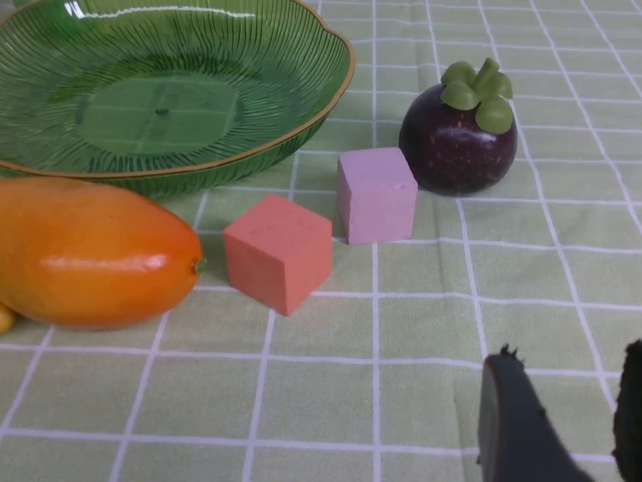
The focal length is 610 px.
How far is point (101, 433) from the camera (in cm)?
23.6
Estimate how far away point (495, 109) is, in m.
0.306
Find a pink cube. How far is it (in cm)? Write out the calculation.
Pixel: (376, 185)
Endpoints: (374, 148), (381, 242)
Apparent size = sqrt((381 - 374)^2 + (242 - 148)^2) = 94 px
Physical size: about 4.8 cm
Distance from the camera = focal length * physical size / apparent size = 610 * 4.8 / 94 = 31.1 cm
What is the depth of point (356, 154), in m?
0.310
